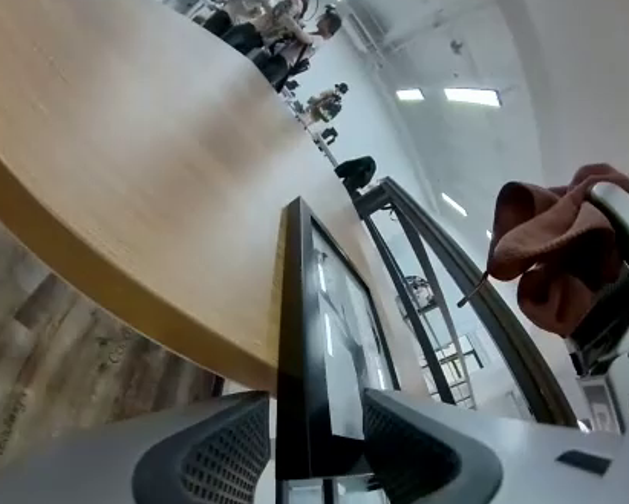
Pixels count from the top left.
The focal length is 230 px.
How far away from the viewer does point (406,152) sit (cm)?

Somewhere near 618.9 cm.

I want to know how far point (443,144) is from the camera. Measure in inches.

201.4 in, roughly.

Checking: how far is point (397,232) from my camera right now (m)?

Point (397,232) sits about 6.721 m away.

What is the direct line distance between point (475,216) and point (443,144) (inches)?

Roughly 77.5 in.

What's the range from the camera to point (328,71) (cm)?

Around 503.0 cm.

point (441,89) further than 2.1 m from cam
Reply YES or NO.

YES

